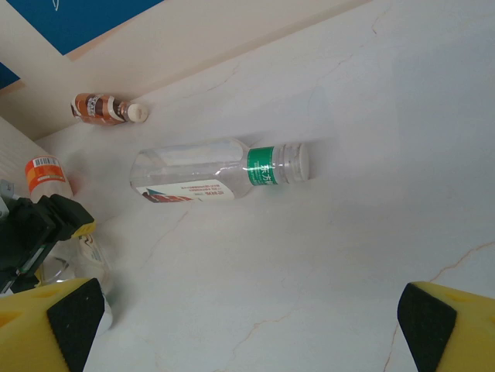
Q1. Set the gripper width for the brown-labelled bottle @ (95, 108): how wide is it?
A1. approx. 2.1 inches

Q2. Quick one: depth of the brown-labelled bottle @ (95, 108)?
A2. approx. 21.8 inches

